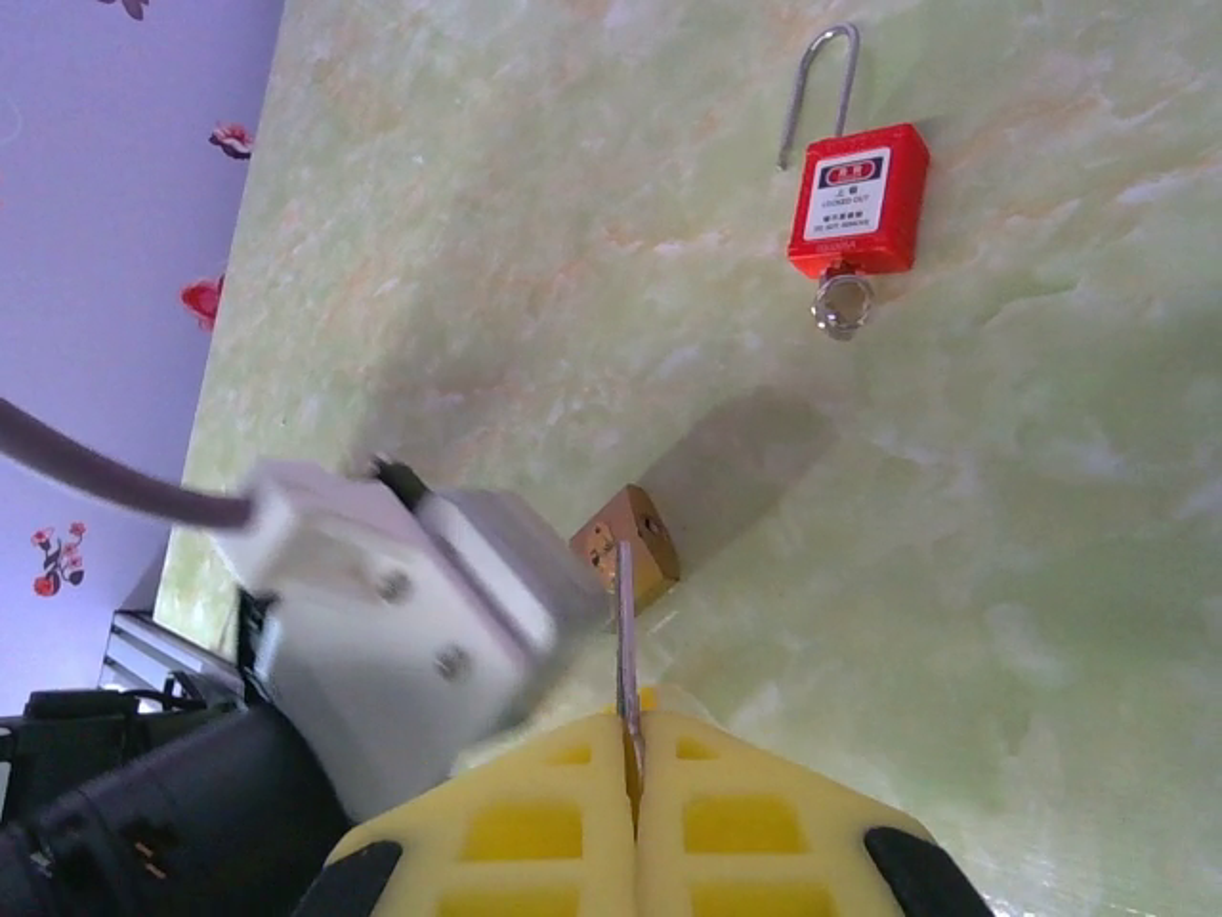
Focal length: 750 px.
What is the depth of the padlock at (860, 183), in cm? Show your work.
Actual size: about 4.1 cm
Endpoints: (804, 175), (923, 193)
Apparent size = sqrt((923 - 804)^2 + (193 - 175)^2) = 120 px
Depth = focal length * actual size / apparent size = 750 * 4.1 / 120 = 25.6 cm
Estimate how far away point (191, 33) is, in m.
0.753
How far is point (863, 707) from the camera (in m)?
0.238
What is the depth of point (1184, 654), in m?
0.188
